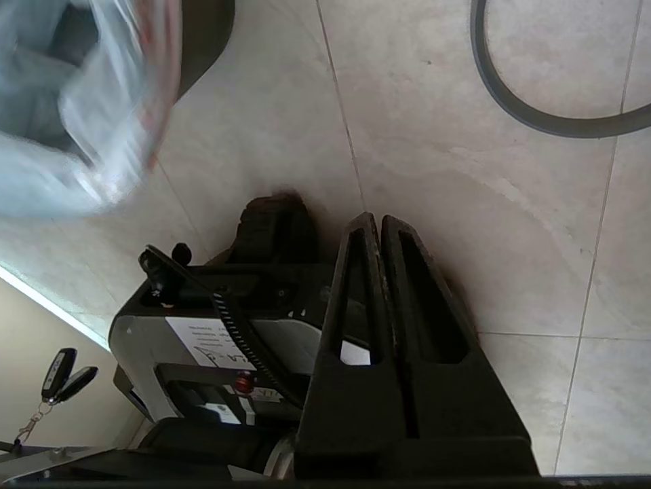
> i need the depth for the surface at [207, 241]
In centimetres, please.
76.1
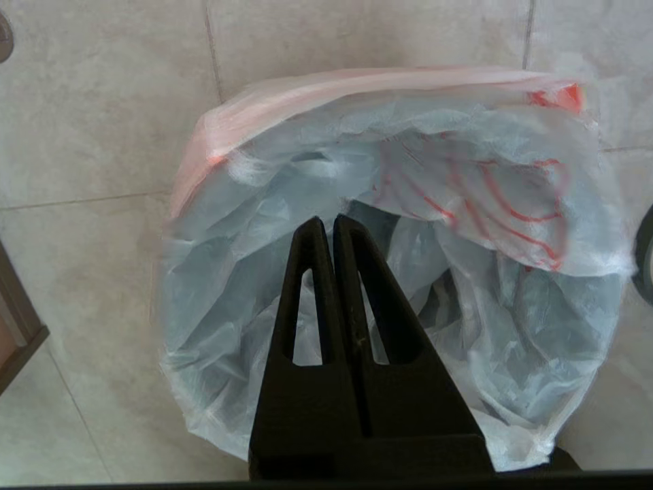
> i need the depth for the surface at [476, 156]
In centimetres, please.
22.6
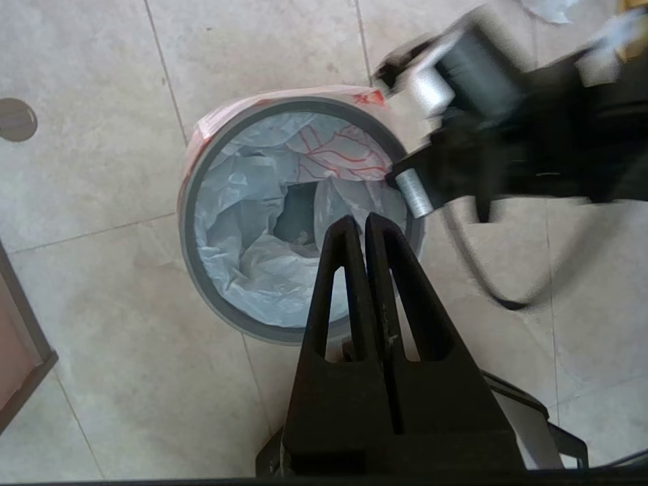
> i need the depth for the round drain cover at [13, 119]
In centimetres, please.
62.3
